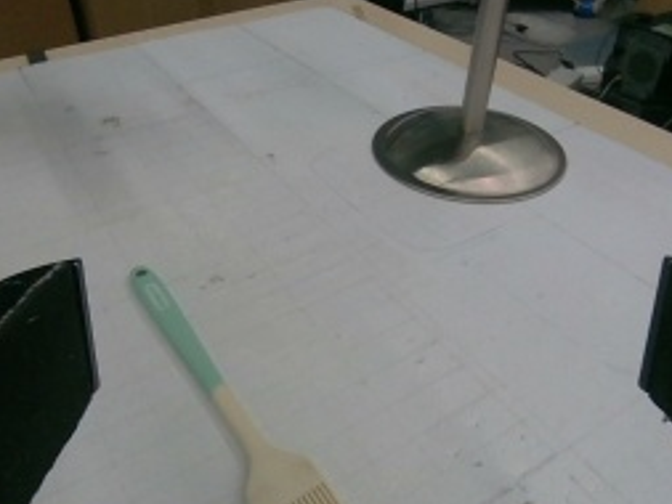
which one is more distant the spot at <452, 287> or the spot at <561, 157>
The spot at <561, 157>.
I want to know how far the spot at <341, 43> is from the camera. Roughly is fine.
638 millimeters.
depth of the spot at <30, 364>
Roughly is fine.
73 millimeters.
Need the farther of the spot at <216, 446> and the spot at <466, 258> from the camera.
The spot at <466, 258>.
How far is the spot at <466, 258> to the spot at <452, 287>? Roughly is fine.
29 millimeters.
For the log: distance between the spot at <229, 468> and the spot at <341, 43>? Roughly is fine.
513 millimeters.
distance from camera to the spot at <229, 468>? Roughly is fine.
242 millimeters.
